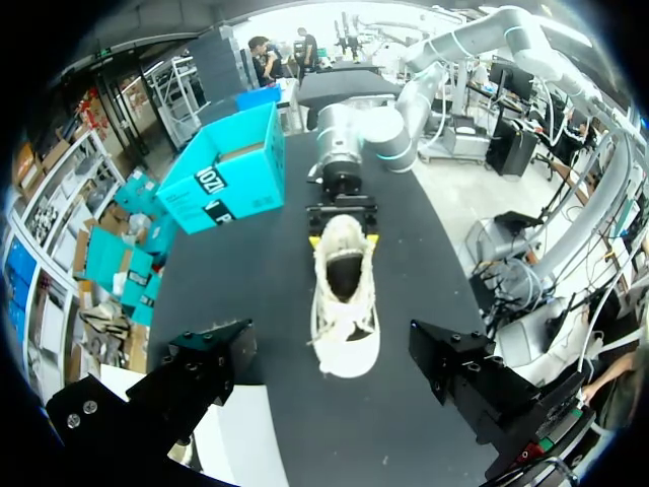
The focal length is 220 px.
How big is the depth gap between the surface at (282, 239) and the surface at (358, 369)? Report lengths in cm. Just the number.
18.5
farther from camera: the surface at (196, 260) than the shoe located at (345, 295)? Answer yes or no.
yes
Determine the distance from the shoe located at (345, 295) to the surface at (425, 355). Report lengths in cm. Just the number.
20.0
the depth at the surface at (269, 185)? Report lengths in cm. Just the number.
43.4
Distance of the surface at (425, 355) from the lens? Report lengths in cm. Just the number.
8.5
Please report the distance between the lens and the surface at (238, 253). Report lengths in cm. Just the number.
42.9
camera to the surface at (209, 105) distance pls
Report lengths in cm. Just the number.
121.1
